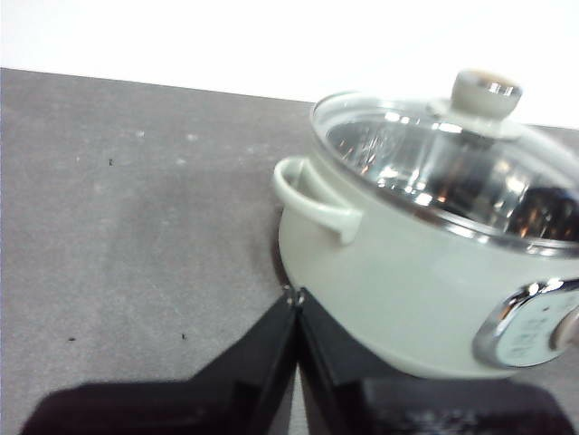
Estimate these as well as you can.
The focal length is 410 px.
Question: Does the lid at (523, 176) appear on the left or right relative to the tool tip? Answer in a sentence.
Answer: To grasp the lid at (523, 176), the jaws have to slide right.

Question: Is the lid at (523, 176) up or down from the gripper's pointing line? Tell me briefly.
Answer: Move down.

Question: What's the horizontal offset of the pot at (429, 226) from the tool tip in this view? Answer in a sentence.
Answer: Lining my fingers up with the pot at (429, 226) takes a sideways move of 7.4 centimeters right.

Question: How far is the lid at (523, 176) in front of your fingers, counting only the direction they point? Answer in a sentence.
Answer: For the fingertips to be even with the lid at (523, 176), the arm must advance 25.3 centimeters.

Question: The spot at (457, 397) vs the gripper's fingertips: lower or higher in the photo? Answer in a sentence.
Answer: In the photo, the spot at (457, 397) appears lower than the gripper's fingertips.

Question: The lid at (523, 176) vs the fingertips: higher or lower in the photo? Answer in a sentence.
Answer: In the photo, the lid at (523, 176) appears higher than the fingertips.

